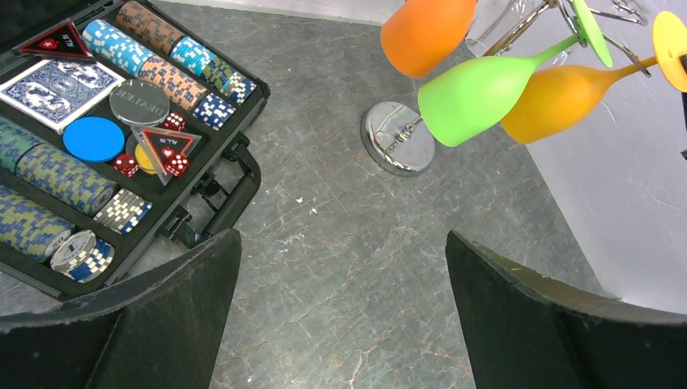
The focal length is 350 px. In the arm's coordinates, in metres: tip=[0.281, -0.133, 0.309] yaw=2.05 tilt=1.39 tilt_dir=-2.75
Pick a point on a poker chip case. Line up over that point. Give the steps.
Poker chip case: at (29, 18)
Spot straight below the gripper: (232, 327)
Gap right in the picture ≈ -0.256 m
Gap up in the picture ≈ 0.278 m
Picture right, in the arm's axes = (cos(yaw), sin(yaw)) = (cos(2.05), sin(2.05)) = (-0.461, 0.887)
Picture up, in the arm's axes = (-sin(yaw), cos(yaw)) = (-0.887, -0.461)
Move = gap right × picture right + gap up × picture up = -0.256 × (-0.461, 0.887) + 0.278 × (-0.887, -0.461) = (-0.129, -0.355) m
Goal = tip + move = (0.281, -0.133) + (-0.129, -0.355) = (0.152, -0.488) m
Length of the move = √((-0.129)² + (-0.355)²) = 0.378 m
Lined up before moving (within 0.02 m)? 0.378 ≥ 0.02, so no
